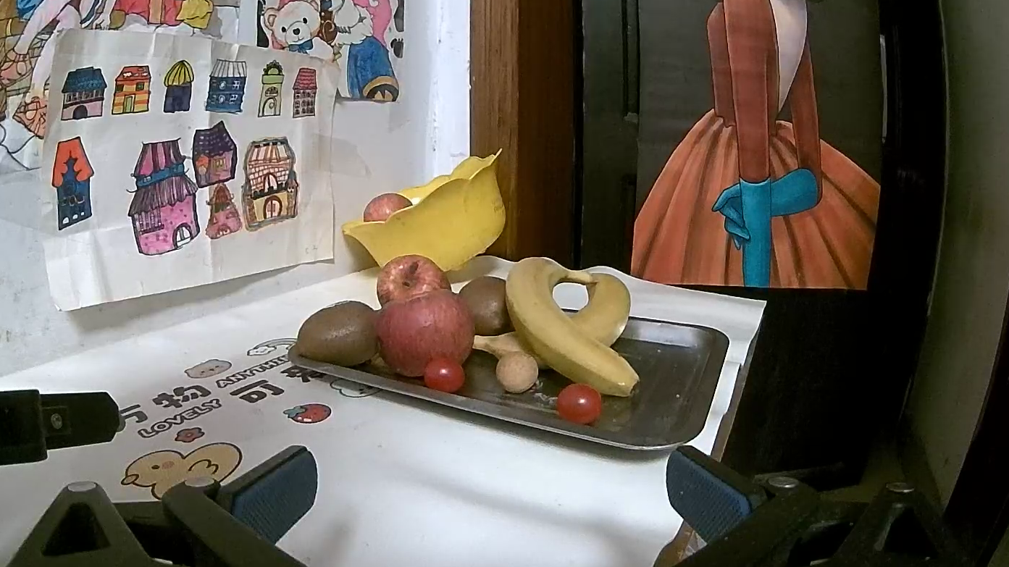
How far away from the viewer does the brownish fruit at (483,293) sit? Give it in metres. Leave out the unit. 0.435
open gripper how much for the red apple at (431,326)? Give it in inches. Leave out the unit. 1.7
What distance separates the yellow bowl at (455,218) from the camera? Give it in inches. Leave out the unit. 23.0
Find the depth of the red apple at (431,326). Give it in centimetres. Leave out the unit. 35.6
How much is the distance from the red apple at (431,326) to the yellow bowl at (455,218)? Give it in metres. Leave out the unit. 0.255
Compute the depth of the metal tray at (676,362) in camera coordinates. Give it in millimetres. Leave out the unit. 388
